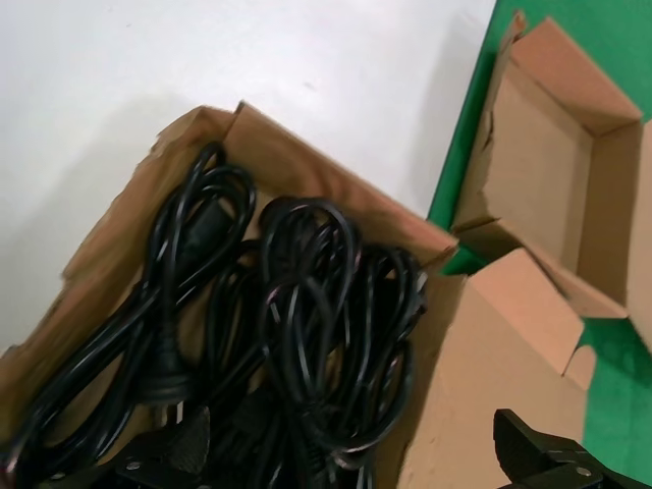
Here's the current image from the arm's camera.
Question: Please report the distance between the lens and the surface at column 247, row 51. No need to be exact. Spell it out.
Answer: Three hundred two millimetres

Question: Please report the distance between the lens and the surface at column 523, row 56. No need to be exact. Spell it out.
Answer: Four hundred twenty-six millimetres

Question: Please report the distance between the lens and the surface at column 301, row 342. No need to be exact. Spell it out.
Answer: Two hundred nine millimetres

